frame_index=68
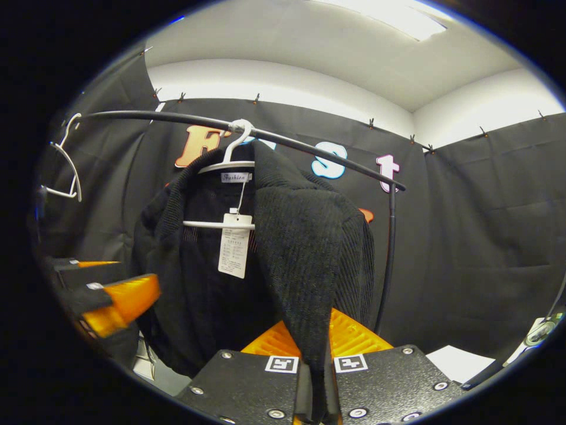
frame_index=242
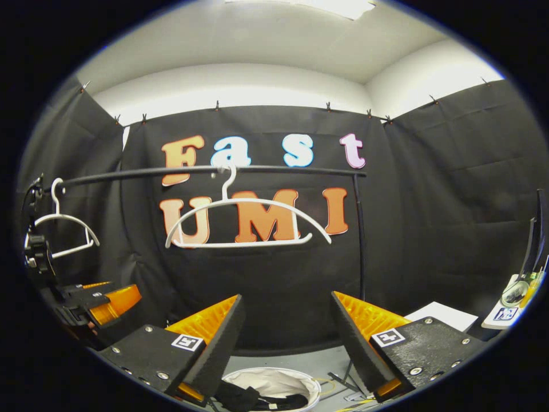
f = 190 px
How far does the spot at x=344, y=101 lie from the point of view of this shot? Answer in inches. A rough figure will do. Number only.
65

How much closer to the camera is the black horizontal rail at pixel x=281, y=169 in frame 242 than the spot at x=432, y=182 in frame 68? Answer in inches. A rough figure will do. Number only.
20

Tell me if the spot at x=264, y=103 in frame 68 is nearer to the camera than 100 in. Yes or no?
yes

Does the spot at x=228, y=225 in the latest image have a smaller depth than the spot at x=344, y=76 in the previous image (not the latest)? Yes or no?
yes

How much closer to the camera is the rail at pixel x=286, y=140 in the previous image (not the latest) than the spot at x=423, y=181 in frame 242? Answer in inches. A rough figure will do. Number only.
25

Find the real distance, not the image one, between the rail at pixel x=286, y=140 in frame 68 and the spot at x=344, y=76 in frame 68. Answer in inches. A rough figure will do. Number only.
87

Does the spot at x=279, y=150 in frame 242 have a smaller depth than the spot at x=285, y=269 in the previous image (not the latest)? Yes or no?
no

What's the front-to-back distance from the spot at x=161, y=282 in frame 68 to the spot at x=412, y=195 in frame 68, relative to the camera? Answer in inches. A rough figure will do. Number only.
31

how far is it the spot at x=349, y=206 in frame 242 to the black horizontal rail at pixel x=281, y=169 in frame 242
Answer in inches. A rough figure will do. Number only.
30

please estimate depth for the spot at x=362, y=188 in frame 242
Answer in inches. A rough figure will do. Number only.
44

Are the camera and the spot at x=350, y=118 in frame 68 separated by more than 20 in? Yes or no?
yes

